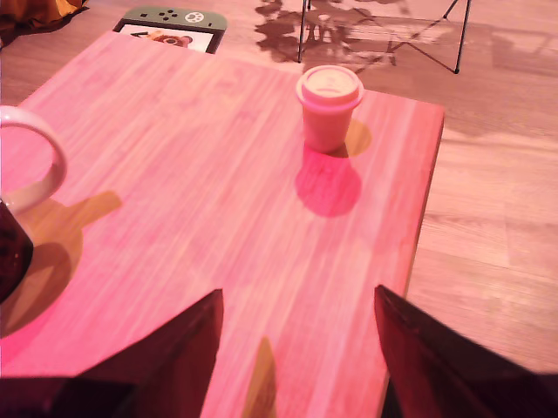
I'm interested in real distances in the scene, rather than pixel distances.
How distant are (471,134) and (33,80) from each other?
1534 mm

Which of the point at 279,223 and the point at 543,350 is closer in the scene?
the point at 279,223

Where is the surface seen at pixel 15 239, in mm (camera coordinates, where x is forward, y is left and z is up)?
(180, 121, -13)

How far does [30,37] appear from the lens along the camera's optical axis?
1.559m

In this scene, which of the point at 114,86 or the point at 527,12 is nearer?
the point at 114,86

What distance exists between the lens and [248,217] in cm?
21.0

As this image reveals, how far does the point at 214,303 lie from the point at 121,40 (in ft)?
0.893

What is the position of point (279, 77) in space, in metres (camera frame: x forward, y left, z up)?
(0.281, 0.002, 0.097)

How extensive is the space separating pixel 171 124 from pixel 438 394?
0.220 meters

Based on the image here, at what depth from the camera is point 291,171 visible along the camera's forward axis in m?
0.228

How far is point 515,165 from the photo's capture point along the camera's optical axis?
4.054ft

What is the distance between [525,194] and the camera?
3.821 ft

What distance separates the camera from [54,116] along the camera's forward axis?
0.256 meters

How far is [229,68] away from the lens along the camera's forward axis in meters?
0.288

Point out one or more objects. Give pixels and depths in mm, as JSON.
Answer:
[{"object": "floor", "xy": [487, 219], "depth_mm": 1112}]

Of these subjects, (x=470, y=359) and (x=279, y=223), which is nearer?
(x=470, y=359)

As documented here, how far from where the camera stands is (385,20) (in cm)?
172.3

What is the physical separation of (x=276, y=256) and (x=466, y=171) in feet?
3.864
